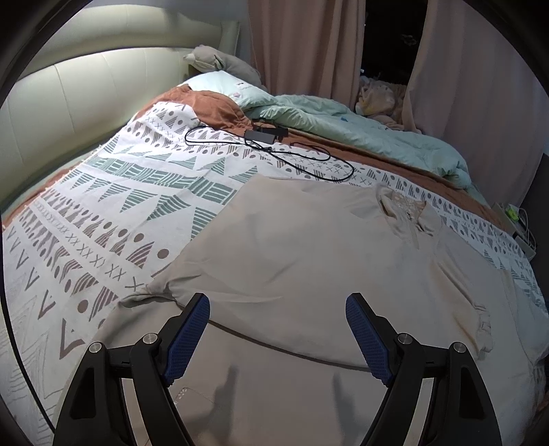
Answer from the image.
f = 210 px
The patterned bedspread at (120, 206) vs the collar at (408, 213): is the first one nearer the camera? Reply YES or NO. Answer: YES.
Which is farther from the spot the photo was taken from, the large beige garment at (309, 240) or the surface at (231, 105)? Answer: The surface at (231, 105).
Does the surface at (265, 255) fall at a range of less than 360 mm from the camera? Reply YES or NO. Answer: YES.
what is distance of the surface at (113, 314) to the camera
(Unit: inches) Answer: Approximately 5.8 in.
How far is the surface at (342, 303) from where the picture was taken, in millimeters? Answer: Approximately 222 mm.
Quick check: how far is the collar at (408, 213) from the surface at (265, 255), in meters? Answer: Approximately 0.355 m.
